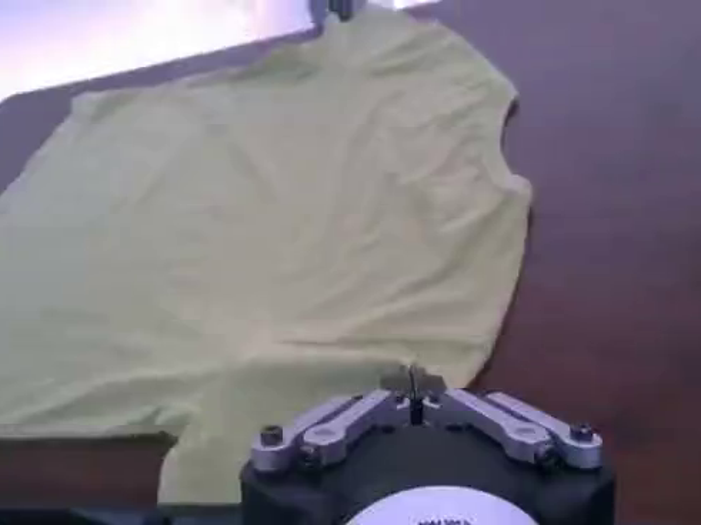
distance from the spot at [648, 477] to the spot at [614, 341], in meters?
0.084

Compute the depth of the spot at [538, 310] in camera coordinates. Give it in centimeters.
31.7

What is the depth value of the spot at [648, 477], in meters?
0.230

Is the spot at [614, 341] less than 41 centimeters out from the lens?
Yes

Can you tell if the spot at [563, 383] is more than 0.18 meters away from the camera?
Yes

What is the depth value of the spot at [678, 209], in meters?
0.326

